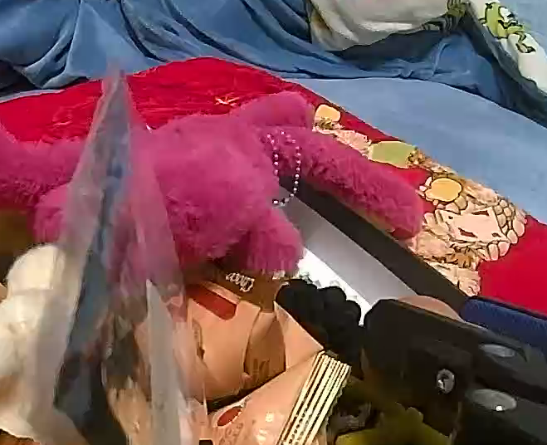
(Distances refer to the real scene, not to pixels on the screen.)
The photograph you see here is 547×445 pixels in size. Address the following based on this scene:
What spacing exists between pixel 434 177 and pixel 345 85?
35.0 cm

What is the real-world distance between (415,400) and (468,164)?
0.412m

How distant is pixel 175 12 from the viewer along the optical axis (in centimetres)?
69.9

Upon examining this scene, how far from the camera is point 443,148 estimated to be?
20.38 inches

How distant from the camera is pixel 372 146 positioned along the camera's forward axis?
453 millimetres

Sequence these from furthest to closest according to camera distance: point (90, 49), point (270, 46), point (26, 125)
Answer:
point (270, 46)
point (90, 49)
point (26, 125)

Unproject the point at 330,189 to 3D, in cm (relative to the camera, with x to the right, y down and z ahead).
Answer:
(3.0, -1.7, 26.0)

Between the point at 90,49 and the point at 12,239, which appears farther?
the point at 90,49

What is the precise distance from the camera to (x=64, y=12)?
0.638 metres

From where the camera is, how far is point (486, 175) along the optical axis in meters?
0.466

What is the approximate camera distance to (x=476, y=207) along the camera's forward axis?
1.208ft

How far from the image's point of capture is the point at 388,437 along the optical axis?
123mm

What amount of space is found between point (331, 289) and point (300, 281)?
1.3cm

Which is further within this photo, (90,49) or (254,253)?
(90,49)

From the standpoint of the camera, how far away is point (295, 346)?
0.147m

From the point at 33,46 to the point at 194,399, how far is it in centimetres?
63.9

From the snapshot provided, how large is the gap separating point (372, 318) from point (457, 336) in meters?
0.031

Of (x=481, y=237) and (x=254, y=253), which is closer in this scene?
(x=254, y=253)

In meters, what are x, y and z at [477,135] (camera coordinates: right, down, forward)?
(0.257, -0.115, 0.597)

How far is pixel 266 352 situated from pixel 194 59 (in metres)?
0.566

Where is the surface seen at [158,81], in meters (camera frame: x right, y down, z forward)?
(-0.127, -0.168, 0.573)

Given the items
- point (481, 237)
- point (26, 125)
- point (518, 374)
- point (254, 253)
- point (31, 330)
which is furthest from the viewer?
point (26, 125)

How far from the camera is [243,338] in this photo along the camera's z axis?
13.3cm
